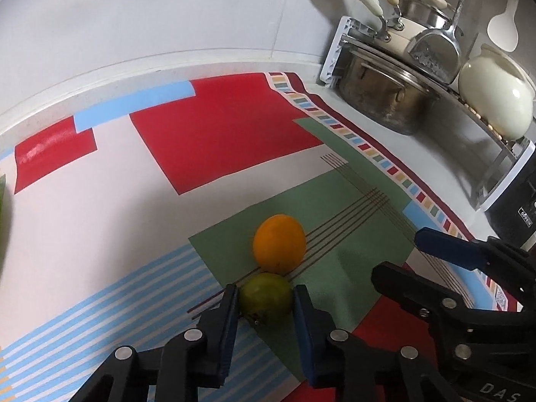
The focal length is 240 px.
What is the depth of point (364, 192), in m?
0.212
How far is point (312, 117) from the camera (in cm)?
28.8
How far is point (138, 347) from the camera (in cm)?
9.8
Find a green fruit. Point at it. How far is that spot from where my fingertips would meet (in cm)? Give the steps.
Where the fingertips would meet: at (265, 292), depth ≈ 13.1 cm
Green fruit: at (267, 295), depth ≈ 10.6 cm
Ahead = object depth - fingertip depth = 10.6 - 13.1 = -2.5 cm
Right of the fingertips ≈ 0.1 cm
Down from the fingertips ≈ -0.5 cm
Straight-line distance = sqrt(ahead^2 + right^2 + down^2) = sqrt((-2.5)^2 + 0.1^2 + (-0.5)^2) = 2.6 cm
